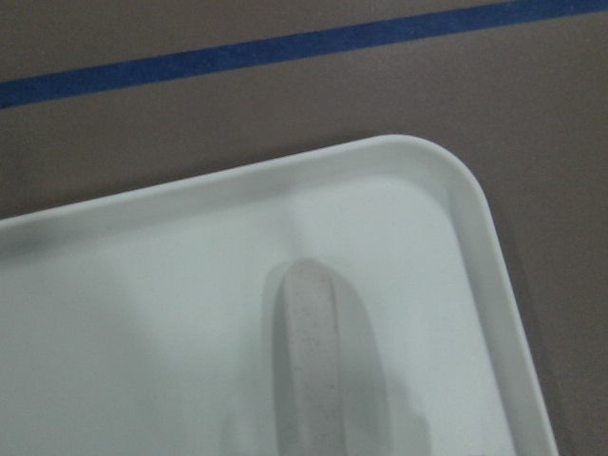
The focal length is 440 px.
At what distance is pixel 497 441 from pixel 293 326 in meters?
0.087

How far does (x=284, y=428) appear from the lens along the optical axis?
0.156m

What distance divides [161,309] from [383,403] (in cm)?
8.6

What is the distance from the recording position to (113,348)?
0.506ft

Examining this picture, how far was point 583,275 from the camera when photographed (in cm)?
17.3

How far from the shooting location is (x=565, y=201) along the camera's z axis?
176 mm

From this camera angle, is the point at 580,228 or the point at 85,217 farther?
the point at 580,228

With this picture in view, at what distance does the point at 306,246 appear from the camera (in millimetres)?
164

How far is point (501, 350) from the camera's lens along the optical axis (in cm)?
16.6

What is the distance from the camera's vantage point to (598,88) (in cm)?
18.2

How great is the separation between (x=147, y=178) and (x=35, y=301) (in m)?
0.058

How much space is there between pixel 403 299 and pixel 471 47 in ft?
0.346

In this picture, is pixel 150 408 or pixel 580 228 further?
pixel 580 228

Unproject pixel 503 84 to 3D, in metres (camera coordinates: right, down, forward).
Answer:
(0.081, -0.059, 0.179)

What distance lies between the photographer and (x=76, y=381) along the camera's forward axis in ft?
0.500

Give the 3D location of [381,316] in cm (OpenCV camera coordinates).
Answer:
(2.8, 3.2, 16.4)

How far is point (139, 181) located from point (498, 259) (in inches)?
5.43

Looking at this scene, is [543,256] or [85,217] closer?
[85,217]

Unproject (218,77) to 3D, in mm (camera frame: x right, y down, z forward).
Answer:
(-33, -59, 169)

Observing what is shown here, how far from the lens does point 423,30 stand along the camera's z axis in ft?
0.583

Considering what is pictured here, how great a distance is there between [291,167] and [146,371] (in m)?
0.088
